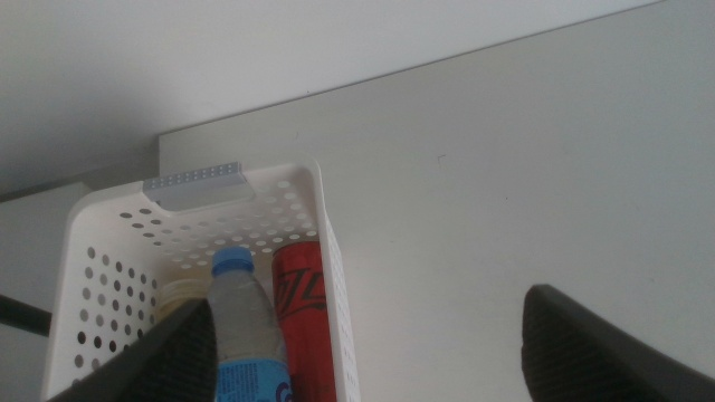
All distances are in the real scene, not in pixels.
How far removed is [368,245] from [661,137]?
0.931ft

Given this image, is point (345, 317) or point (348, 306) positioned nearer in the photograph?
point (345, 317)

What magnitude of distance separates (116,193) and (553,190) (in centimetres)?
36.1

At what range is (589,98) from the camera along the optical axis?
19.42 inches

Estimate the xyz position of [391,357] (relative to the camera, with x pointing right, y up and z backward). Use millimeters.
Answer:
(23, -125, -411)

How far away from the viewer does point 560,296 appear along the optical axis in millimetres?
108

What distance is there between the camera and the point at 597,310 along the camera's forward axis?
40.2 centimetres

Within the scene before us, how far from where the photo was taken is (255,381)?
0.315 metres

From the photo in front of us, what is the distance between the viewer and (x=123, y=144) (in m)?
0.579

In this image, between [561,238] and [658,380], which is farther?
[561,238]

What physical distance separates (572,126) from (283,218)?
288 millimetres

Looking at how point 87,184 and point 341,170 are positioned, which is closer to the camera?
point 341,170

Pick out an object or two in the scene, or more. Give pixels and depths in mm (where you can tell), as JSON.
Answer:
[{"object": "slim red can", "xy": [303, 313], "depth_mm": 380}, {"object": "yellow bottle", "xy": [177, 300]}]

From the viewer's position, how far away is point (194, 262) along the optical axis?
45.1 centimetres

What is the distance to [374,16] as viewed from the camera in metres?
0.472

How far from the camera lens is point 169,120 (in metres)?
0.557

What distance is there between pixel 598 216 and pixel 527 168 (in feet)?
0.243

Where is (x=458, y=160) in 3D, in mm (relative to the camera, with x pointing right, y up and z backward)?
(93, 42, -490)
